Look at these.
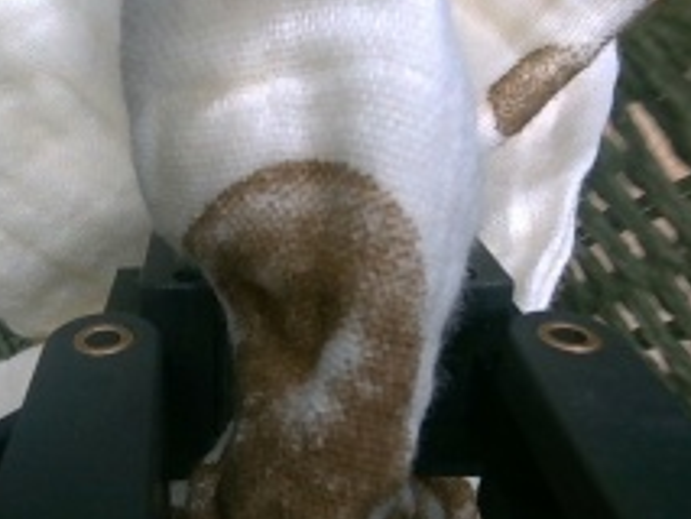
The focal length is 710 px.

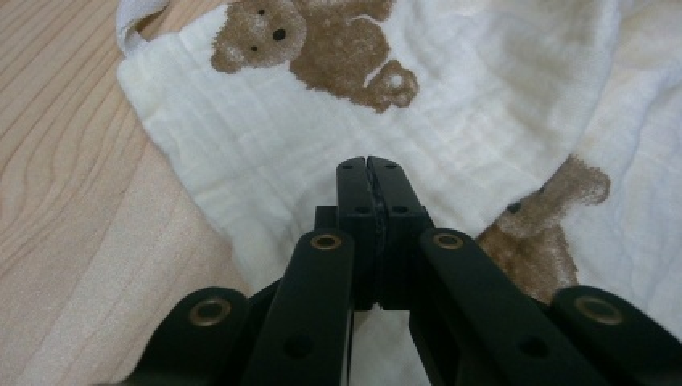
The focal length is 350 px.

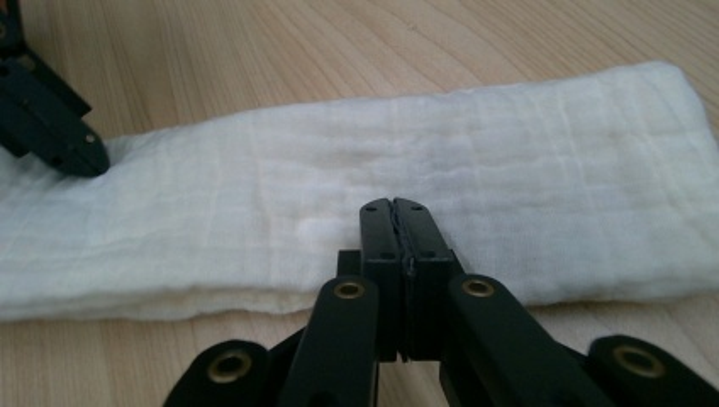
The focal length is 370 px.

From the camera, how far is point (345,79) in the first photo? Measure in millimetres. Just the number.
70
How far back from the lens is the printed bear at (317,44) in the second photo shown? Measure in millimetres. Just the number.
127
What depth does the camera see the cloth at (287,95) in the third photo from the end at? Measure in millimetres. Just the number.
71
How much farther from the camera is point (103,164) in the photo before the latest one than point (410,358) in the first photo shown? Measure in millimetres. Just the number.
41
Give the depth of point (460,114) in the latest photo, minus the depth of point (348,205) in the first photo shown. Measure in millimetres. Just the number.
38
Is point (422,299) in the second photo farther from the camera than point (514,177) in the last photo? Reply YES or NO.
NO
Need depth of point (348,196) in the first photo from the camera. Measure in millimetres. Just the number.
69
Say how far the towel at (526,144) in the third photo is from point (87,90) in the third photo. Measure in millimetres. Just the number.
181
